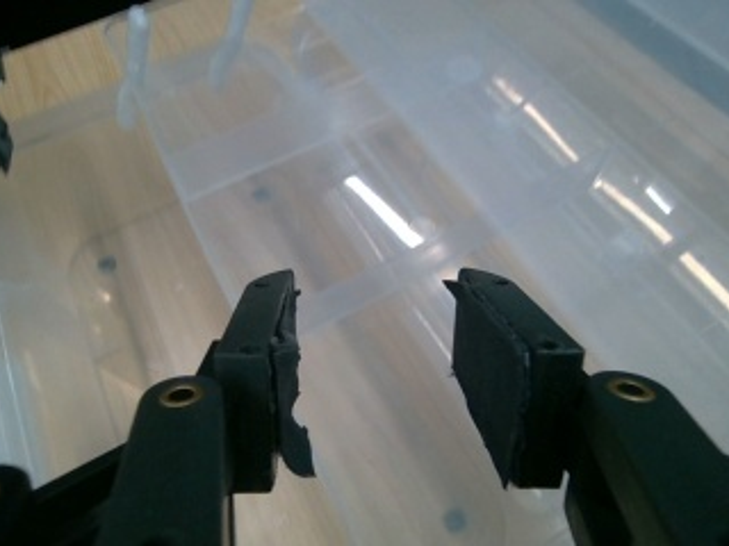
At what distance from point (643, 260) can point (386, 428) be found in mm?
204

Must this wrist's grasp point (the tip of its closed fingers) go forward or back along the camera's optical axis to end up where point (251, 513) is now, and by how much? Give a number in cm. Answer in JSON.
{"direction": "forward", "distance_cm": 14.9}

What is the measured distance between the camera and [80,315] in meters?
0.320

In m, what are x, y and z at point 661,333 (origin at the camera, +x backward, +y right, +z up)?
(-0.309, 0.180, -0.037)

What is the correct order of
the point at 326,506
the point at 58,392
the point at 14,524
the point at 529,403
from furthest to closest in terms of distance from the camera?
the point at 58,392 → the point at 326,506 → the point at 529,403 → the point at 14,524

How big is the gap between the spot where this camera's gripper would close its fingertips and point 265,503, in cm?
20.1

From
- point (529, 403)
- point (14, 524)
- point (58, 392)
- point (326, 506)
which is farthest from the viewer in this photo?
point (58, 392)

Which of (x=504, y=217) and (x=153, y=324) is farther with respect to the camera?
(x=504, y=217)

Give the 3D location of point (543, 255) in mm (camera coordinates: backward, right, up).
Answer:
(-337, 119, 11)

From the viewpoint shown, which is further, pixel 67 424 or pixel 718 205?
pixel 718 205

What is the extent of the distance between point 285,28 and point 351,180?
0.615ft

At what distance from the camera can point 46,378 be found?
299 mm

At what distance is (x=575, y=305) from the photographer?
318mm

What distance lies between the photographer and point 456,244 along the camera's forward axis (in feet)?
1.122

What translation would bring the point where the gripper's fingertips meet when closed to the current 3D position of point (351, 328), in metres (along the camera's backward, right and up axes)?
(-0.201, -0.011, -0.029)

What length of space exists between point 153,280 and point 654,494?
33.0 centimetres

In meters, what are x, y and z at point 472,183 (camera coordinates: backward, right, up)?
(-0.368, 0.079, 0.066)

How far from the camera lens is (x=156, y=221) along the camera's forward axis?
1.166 feet

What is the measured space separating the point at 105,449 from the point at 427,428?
185 millimetres

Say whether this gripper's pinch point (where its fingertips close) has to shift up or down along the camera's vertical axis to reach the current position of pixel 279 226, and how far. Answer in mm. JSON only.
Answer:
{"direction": "up", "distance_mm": 40}

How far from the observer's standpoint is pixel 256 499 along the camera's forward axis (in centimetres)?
26.5

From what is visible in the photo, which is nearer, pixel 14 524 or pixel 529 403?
pixel 14 524

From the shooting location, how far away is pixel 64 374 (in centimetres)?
30.0

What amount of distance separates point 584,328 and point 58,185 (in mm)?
393

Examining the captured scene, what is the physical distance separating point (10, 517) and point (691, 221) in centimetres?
40.2

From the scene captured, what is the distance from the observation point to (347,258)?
339mm

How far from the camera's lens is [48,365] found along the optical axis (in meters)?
0.303
